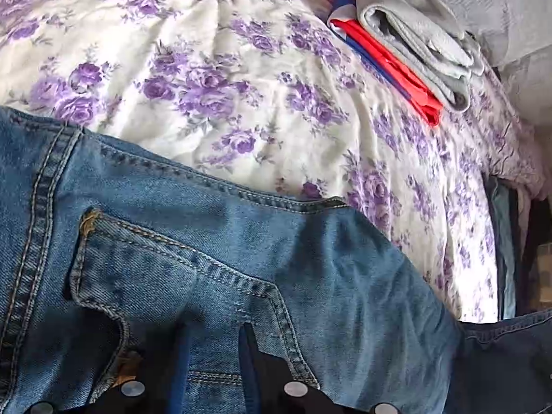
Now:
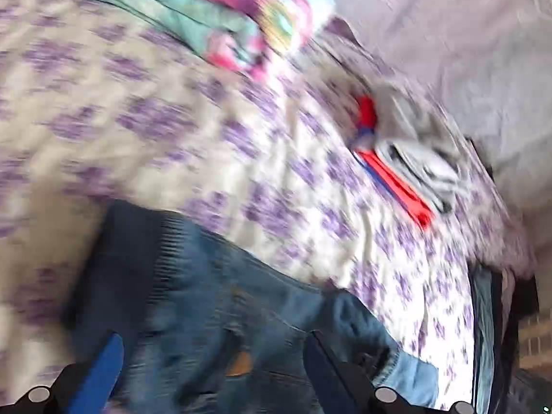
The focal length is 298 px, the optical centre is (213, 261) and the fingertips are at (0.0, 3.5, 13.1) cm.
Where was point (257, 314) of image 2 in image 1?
[146, 263]
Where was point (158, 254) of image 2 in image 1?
out of view
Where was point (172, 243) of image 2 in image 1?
out of view
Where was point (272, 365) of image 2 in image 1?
[195, 357]
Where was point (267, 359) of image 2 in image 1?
[188, 349]
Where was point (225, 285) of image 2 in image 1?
[66, 215]
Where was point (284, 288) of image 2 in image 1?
[216, 202]
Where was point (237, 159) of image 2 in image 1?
[131, 19]
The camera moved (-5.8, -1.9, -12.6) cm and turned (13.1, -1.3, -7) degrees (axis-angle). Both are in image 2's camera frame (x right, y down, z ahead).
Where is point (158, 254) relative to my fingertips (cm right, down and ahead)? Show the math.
Same point in image 1: out of view, so can't triangulate
Depth ≈ 18.6 cm
Right of the camera = (x − centre x) × depth / focal length = (158 − 213) × 18.6 / 298 = -3.4 cm
Down from the camera = (y − centre y) × depth / focal length = (254 − 261) × 18.6 / 298 = -0.4 cm
From the fingertips = (right, down, depth) − fingertips = (-3.4, -0.4, 18.6) − (0.0, 3.5, 13.1) = (-3.4, -3.9, 5.5) cm
Is that point where the fingertips would close? no
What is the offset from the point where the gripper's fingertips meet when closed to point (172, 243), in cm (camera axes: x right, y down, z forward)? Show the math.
Same point in image 1: out of view, so can't triangulate
Depth ≈ 18.9 cm
Right of the camera = (x − centre x) × depth / focal length = (172 − 213) × 18.9 / 298 = -2.6 cm
Down from the camera = (y − centre y) × depth / focal length = (243 − 261) × 18.9 / 298 = -1.1 cm
From the fingertips = (right, down, depth) − fingertips = (-2.6, -1.1, 18.9) − (0.0, 3.5, 13.1) = (-2.6, -4.6, 5.8) cm
Is that point where the fingertips would close? no
